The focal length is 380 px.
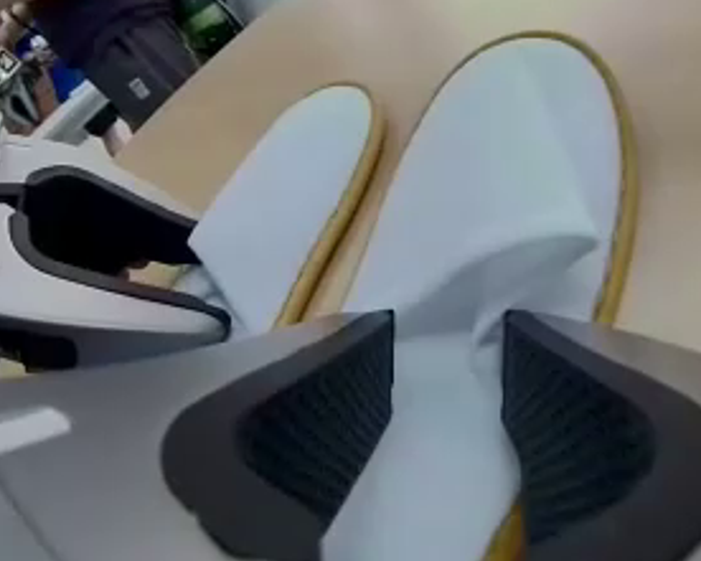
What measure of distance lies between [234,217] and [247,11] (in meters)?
3.655

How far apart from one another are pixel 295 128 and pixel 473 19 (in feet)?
0.500

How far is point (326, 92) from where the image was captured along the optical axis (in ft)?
0.817

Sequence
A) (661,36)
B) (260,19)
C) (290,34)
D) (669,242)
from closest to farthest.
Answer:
(669,242)
(661,36)
(290,34)
(260,19)

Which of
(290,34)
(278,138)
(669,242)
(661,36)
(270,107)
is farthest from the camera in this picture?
(290,34)

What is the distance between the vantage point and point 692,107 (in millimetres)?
99

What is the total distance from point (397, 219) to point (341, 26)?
0.982 ft

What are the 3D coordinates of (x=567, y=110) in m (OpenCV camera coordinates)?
(0.088, -0.065, 0.128)

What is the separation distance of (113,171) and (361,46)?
21.4 centimetres

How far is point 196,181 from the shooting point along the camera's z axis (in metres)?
0.284

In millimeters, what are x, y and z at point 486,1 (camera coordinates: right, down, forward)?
(98, -211, 227)

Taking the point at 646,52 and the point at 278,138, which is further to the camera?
the point at 278,138

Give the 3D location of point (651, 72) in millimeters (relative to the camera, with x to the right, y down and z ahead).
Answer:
(132, -83, 117)

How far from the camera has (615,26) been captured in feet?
0.462

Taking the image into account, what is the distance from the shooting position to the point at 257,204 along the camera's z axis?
0.209 m

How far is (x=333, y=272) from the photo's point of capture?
0.556ft

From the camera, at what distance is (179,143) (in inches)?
14.00

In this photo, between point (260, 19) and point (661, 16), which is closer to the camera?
point (661, 16)

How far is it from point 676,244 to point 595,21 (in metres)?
0.155

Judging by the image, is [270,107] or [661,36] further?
[270,107]

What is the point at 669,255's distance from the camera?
93 mm

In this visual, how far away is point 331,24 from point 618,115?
34.9cm

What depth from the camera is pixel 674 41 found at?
114mm
